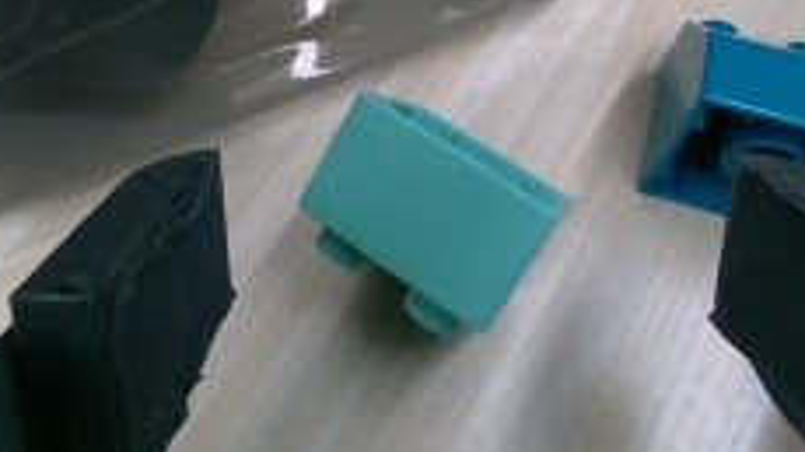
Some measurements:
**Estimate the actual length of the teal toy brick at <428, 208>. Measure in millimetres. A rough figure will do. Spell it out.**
Thirty-one millimetres.

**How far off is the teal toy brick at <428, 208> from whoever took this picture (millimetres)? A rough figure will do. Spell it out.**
One hundred five millimetres.

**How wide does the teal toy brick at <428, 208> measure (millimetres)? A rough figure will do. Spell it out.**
Twenty-two millimetres.

